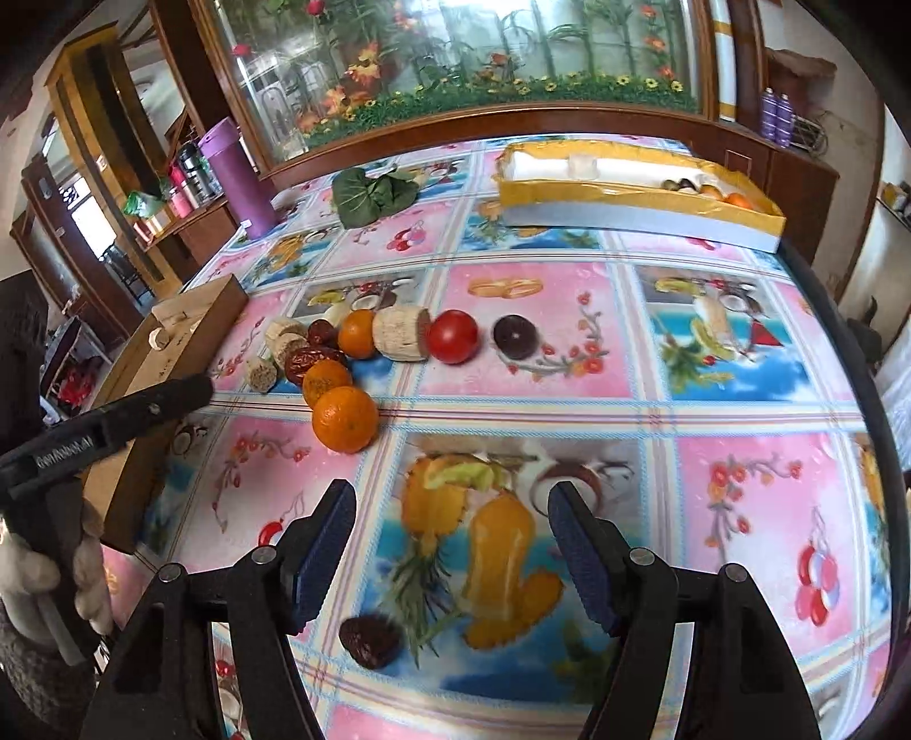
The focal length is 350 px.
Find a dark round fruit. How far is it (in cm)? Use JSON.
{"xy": [516, 336], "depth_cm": 19.1}
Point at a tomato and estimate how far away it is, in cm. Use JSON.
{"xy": [453, 336], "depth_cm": 19.5}
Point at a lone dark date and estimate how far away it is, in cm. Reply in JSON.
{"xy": [370, 636], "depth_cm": 12.5}
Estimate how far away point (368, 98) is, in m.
0.938
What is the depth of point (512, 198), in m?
0.265
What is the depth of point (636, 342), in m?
0.191
